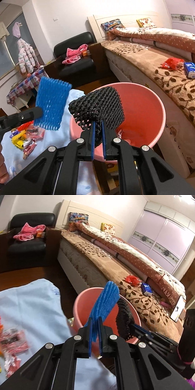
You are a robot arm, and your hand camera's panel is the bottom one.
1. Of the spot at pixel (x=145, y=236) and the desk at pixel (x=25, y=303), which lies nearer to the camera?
desk at pixel (x=25, y=303)
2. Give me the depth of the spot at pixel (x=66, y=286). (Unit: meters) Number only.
1.03
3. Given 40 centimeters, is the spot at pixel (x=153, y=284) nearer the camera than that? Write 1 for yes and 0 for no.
0
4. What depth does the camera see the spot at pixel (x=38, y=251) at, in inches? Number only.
36
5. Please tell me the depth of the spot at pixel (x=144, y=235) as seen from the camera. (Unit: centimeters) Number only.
220
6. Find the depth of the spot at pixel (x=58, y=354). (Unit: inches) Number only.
2
